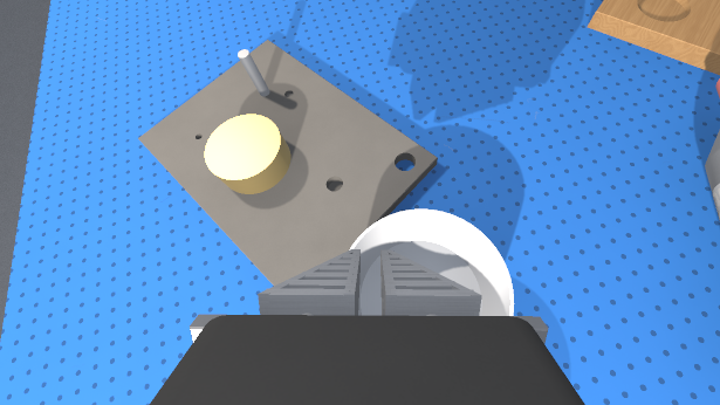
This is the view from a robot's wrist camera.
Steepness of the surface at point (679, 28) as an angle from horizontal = 0°
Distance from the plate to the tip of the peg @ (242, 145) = 2.1 cm
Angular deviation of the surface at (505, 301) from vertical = 6°
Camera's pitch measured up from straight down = 25°
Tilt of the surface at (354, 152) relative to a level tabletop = 0°
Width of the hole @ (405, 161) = 1.4 cm
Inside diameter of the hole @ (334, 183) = 1.1 cm
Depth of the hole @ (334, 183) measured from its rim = 0.6 cm
